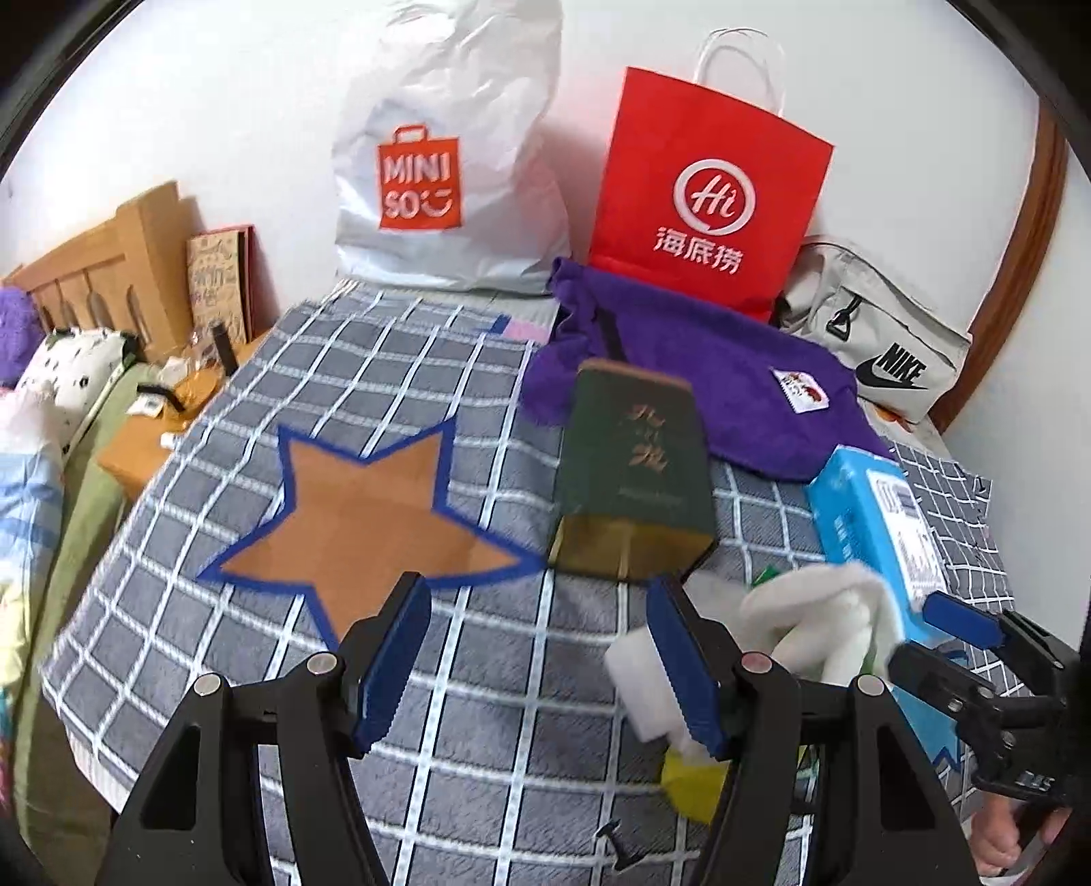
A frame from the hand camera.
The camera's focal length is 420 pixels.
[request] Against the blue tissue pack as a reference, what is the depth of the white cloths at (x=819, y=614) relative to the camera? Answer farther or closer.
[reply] closer
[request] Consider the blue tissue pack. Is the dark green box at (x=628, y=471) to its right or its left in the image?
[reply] left
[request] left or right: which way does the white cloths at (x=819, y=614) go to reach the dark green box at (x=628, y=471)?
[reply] left
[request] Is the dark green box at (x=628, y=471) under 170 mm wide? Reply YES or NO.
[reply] YES
